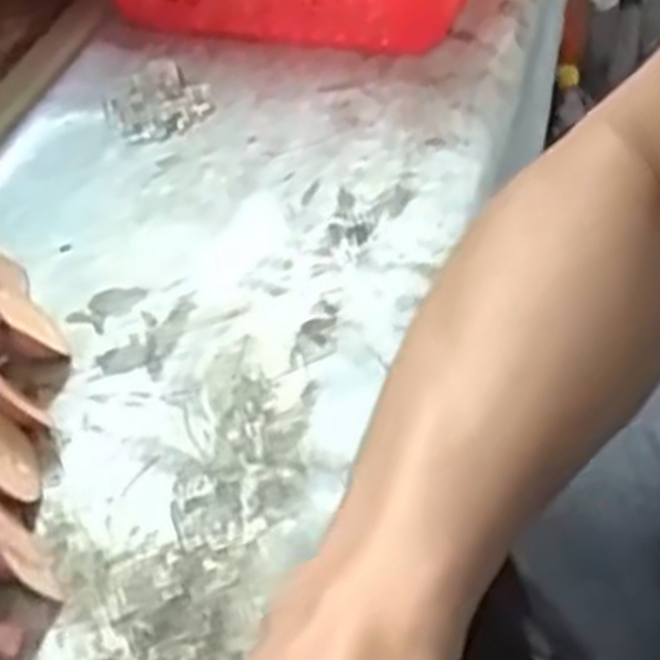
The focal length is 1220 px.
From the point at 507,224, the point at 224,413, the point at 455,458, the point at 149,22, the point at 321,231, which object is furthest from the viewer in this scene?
the point at 149,22

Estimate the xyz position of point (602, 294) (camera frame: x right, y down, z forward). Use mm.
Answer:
(86, -11, 387)

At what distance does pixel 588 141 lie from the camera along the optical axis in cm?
43.8

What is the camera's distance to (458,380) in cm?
36.1

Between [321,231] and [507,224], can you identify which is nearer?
[507,224]

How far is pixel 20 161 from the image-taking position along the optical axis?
26.99 inches

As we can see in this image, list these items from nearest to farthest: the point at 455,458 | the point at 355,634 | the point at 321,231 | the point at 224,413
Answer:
the point at 355,634, the point at 455,458, the point at 224,413, the point at 321,231

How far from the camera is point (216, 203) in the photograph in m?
0.639

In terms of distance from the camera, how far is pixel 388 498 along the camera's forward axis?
33.4cm

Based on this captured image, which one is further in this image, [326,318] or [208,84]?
[208,84]

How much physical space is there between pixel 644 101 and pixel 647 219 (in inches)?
1.88

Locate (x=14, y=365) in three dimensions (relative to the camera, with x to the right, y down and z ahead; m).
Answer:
(-0.141, 0.015, 0.549)

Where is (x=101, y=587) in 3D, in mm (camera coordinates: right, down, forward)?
(-86, 97, 470)

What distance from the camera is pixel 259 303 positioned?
0.581 metres

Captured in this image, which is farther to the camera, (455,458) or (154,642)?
(154,642)

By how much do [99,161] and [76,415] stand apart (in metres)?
0.199

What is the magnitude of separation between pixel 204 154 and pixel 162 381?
171mm

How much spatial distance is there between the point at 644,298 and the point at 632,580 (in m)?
0.237

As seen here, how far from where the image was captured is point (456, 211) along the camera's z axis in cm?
62.8

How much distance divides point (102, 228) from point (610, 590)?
12.33 inches

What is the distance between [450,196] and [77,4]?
30.7 cm

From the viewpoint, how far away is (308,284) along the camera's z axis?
0.584m

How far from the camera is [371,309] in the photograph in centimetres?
57.5
